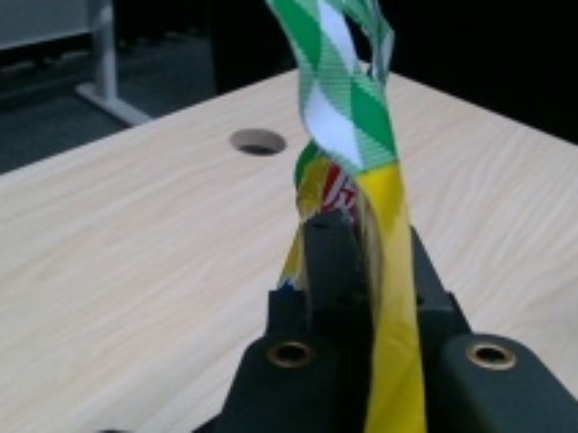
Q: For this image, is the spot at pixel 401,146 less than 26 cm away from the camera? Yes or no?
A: no
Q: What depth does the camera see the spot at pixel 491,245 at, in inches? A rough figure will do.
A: About 17 in from the camera.
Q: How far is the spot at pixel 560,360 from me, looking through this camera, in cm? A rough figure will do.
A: 35 cm.
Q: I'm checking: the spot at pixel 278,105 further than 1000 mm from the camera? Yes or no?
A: no
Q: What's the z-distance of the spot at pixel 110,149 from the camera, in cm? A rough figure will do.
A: I'd estimate 49 cm.
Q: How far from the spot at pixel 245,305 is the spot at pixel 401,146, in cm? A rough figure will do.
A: 26 cm
